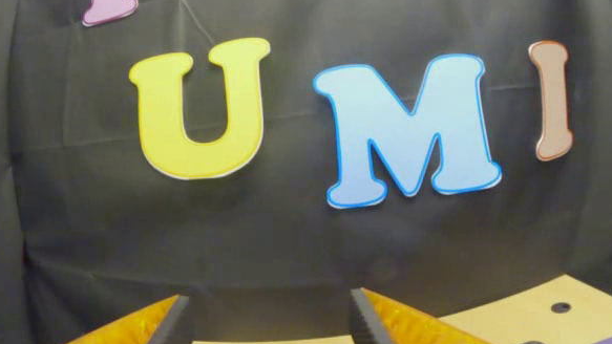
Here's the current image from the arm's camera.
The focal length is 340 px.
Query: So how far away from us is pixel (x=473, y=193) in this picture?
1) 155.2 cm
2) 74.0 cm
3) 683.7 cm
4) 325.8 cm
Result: 2
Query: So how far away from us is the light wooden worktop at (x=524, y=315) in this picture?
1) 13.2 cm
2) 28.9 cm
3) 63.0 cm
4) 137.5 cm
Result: 3
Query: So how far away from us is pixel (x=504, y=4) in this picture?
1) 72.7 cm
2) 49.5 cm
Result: 1
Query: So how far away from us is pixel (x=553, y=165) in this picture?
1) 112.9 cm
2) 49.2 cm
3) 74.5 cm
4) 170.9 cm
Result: 3
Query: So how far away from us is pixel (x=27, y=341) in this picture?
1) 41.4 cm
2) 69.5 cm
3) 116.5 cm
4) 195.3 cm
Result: 2
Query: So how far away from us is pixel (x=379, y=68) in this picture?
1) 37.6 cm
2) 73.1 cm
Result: 2
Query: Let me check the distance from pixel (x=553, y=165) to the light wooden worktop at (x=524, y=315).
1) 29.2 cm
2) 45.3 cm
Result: 2
